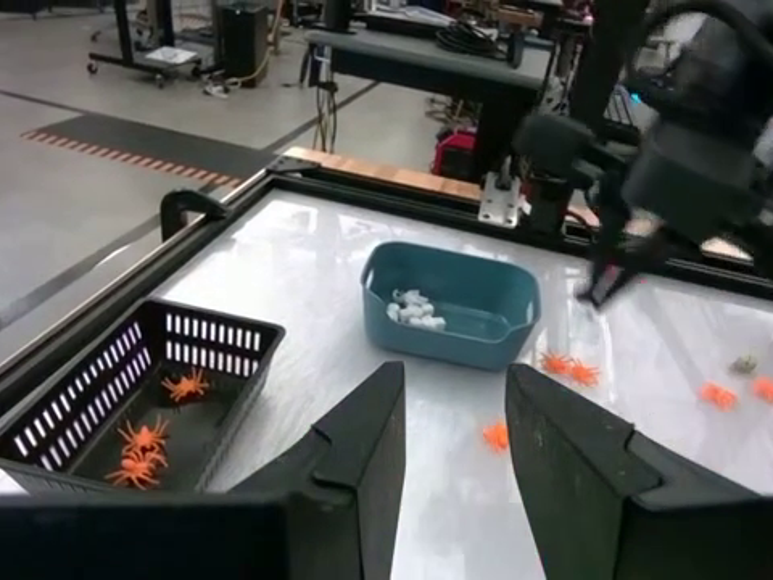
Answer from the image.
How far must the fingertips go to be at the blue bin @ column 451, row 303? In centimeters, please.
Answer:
41.3
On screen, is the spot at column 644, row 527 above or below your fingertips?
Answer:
below
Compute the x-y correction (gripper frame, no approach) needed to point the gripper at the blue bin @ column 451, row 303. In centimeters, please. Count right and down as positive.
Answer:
2.9, 13.1
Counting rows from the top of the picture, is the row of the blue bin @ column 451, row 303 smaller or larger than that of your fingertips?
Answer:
smaller
